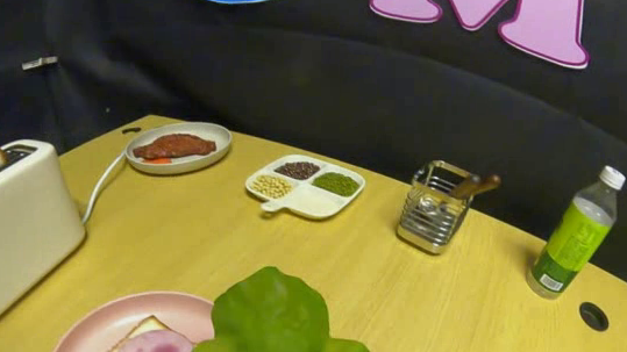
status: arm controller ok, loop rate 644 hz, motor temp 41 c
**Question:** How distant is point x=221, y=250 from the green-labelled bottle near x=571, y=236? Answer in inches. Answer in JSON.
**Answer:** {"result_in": 17.3}

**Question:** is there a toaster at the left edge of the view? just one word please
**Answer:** yes

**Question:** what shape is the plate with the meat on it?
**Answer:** the plate with the meat is round.

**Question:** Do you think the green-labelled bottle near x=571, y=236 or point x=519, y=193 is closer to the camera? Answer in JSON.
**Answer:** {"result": "green-labelled bottle near x=571, y=236"}

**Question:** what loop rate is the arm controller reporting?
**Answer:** the arm controller is reporting a loop rate of 644 hz.

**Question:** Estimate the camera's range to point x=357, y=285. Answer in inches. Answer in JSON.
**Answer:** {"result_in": 16.3}

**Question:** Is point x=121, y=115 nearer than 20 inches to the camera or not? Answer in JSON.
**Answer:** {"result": false}

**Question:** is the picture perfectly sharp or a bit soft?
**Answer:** it's a bit soft, with fine details looking slightly blurry.

